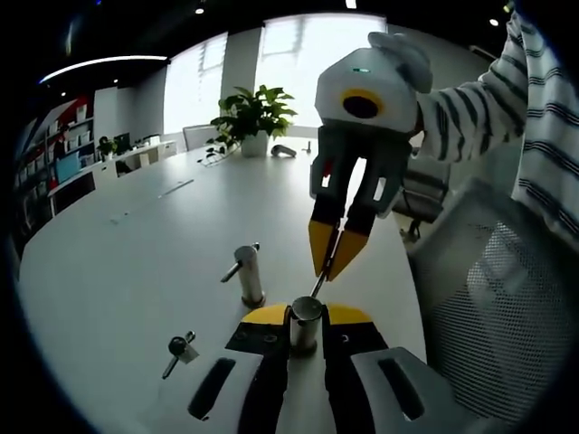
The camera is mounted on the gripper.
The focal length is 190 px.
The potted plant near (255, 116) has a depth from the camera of 0.76m.
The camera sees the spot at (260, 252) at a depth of 0.26m.
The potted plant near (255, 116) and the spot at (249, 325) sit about 0.88m from each other.
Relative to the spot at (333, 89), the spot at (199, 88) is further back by 2.31m.
